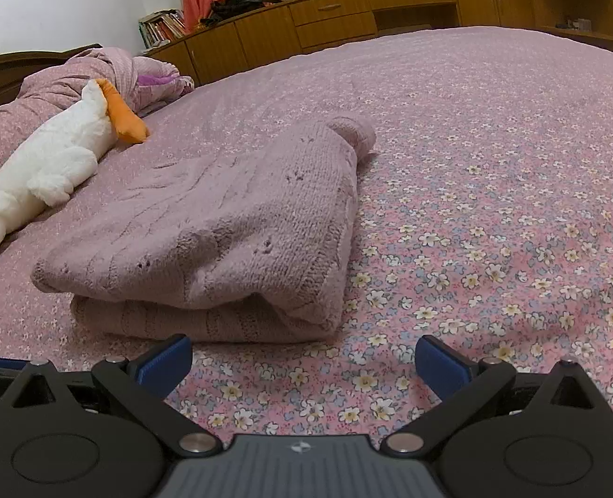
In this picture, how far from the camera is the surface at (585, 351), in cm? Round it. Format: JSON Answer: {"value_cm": 13}
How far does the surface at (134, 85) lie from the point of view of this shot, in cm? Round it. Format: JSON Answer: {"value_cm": 111}
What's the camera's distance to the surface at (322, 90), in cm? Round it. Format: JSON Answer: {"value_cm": 63}
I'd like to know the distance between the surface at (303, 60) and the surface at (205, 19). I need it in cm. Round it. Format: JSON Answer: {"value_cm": 136}
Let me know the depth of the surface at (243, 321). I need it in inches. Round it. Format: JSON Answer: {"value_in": 8}
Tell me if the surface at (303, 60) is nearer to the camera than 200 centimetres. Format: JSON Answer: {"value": true}
